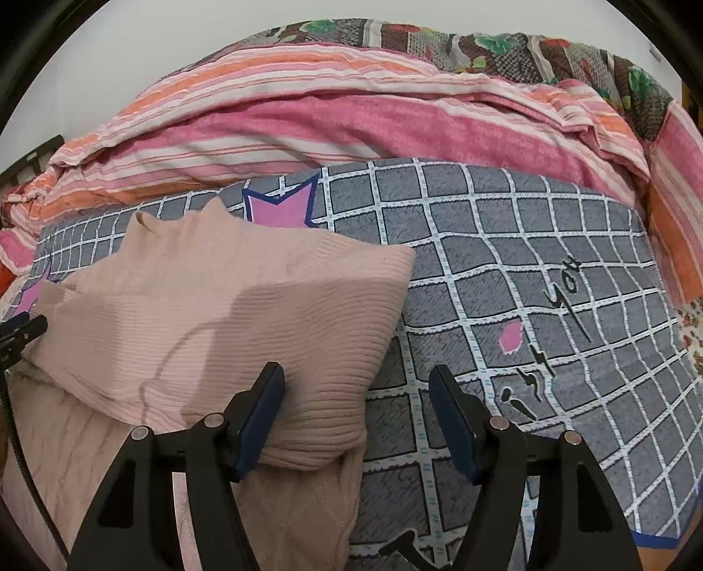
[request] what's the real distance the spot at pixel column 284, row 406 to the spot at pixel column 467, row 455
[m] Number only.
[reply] 0.073
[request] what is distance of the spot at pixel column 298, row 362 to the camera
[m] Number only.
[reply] 0.120
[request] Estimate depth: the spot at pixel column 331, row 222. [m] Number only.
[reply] 0.226
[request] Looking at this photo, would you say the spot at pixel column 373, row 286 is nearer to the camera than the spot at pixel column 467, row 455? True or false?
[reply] False.
